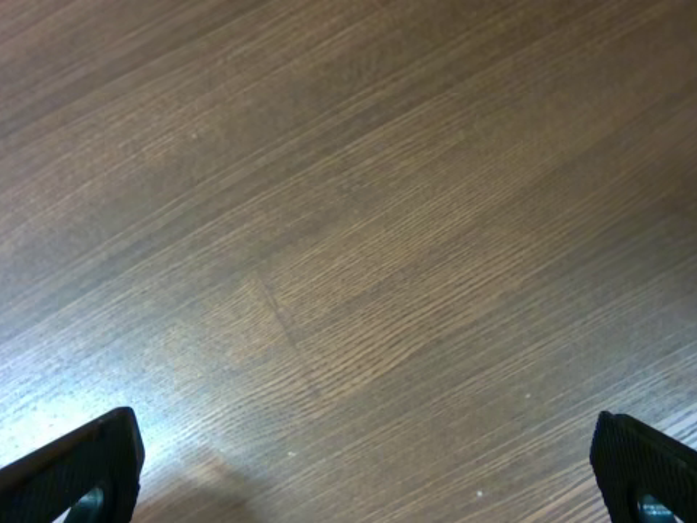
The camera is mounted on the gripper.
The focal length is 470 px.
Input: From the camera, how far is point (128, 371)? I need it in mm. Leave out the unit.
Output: 319
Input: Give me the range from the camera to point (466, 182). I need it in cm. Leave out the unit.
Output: 30.5
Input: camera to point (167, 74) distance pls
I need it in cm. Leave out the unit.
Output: 33.8
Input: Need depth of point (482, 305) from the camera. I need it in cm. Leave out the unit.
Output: 29.6
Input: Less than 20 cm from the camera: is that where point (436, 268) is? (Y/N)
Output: N.
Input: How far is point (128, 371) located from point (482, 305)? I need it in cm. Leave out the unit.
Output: 23.6
